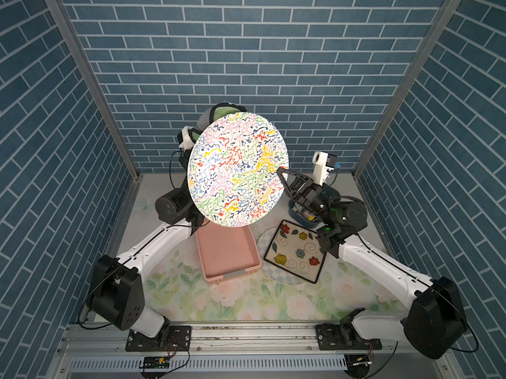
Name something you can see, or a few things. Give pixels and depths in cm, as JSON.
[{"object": "round checkered plate", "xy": [281, 275], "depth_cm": 88.5}]
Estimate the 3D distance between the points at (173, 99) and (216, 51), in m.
0.257
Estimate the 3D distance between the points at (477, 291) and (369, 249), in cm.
41.4
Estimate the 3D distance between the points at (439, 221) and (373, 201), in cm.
38.1
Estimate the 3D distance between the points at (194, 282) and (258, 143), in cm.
60.0
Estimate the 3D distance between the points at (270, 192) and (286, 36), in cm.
57.5
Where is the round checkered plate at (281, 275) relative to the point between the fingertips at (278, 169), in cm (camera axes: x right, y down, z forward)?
6.9, 36.9, 31.6
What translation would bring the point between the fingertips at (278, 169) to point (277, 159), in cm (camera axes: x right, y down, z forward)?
-0.4, -2.2, -1.2
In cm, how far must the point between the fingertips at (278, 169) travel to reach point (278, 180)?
2.6
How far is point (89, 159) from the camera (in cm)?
88.2
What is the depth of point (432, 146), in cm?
79.5
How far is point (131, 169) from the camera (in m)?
1.215
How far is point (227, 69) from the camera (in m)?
0.867
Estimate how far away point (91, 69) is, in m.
0.858
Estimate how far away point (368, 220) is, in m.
1.060
